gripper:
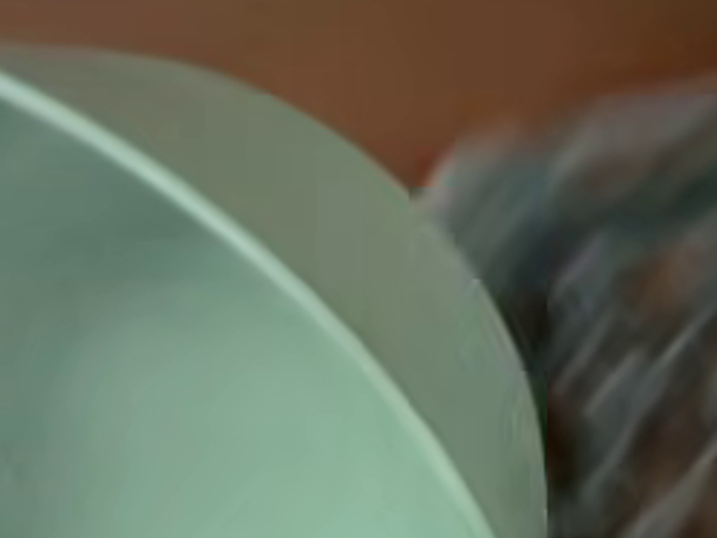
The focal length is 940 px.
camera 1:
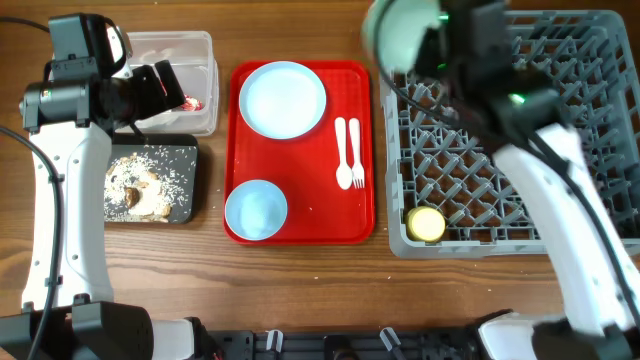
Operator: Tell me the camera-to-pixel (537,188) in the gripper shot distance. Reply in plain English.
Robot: Maybe 434 mm.
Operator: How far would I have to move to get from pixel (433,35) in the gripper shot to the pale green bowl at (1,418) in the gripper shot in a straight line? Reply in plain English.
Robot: About 382 mm.
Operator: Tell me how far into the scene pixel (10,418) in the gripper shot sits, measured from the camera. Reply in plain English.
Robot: Depth: 143 mm.
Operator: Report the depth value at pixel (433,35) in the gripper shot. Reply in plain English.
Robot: About 486 mm.
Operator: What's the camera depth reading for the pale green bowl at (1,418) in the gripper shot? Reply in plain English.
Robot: Around 143 mm.
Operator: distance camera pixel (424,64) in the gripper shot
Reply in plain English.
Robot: Around 502 mm.
